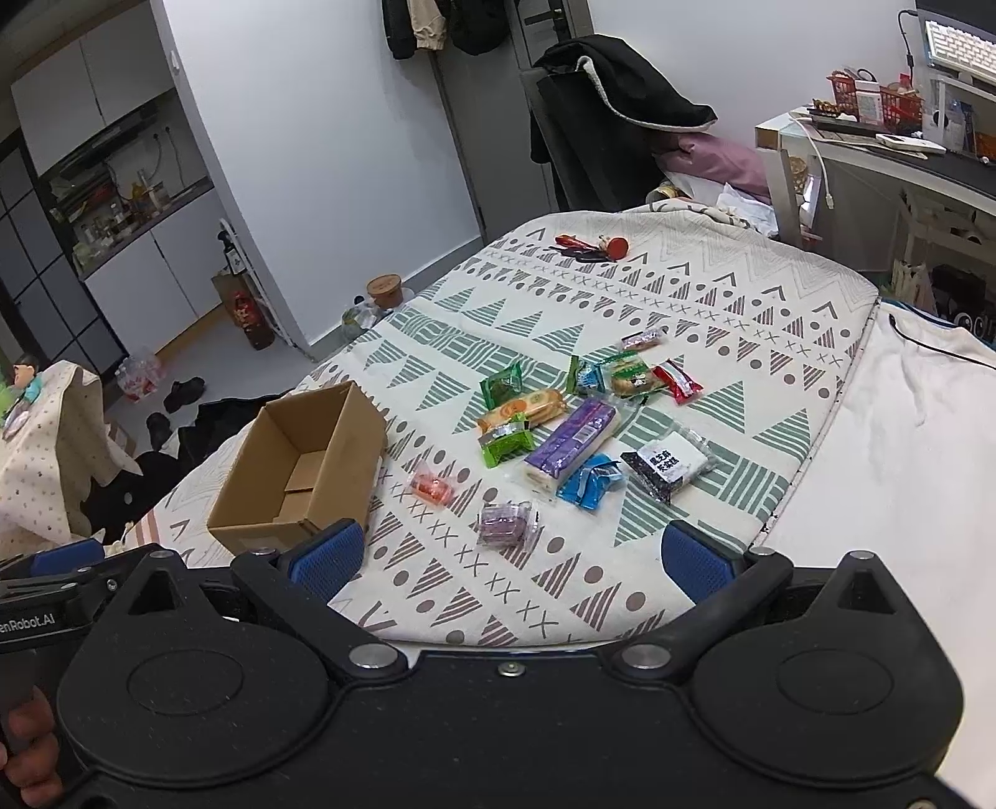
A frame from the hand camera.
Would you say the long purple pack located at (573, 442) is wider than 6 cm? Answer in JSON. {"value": false}
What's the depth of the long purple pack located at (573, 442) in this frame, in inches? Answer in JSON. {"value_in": 18.2}
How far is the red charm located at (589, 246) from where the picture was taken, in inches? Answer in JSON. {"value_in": 31.9}
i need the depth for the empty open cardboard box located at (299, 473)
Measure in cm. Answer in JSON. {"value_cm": 57.6}
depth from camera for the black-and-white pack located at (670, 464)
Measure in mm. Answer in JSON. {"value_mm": 418}
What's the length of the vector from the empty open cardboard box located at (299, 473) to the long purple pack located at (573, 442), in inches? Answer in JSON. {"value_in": 14.5}
